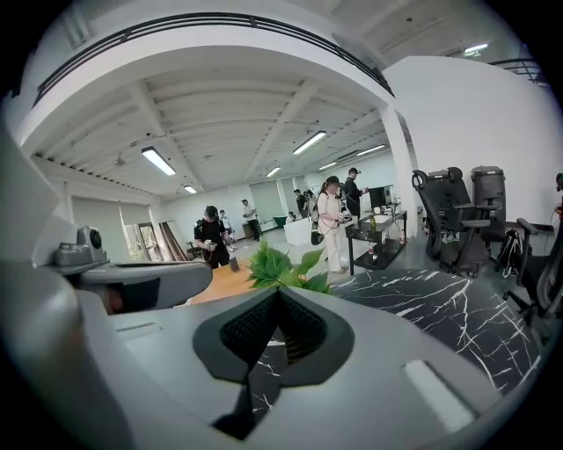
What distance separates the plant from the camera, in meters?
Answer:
0.36 metres
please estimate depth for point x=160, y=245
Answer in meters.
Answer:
3.98 metres
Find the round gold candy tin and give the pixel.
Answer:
I can't spot any round gold candy tin.
